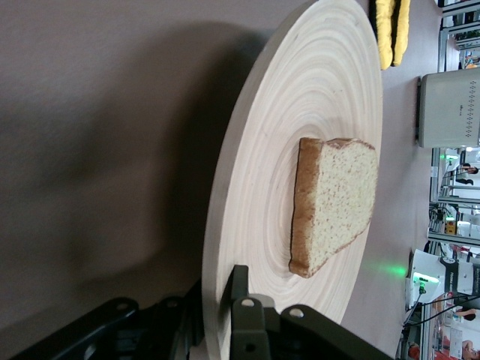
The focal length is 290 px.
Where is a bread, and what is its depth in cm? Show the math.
Pixel: (337, 169)
Edge pixels: (330, 256), (339, 139)
Span in the image = √((339 - 330)² + (256 - 139)²) = 117 px
Physical span ≈ 10.5 cm
Distance from the camera = focal length × physical span / span in the image = 290 × 10.5 / 117 = 26.0 cm
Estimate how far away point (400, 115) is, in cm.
73.6
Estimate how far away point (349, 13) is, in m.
0.21
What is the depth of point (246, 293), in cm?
13.2
